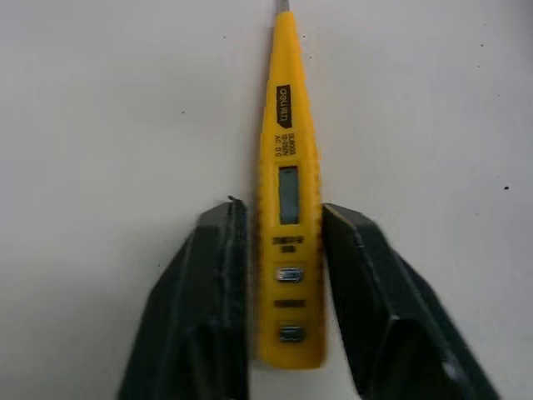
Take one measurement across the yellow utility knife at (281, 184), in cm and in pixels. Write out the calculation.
Actual size ≈ 1.8 cm
Endpoints: (260, 184), (320, 184)
Size in the image = 320 − 260 = 60 px
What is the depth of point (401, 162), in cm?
10.5
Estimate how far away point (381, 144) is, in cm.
10.5
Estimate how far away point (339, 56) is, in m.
0.114
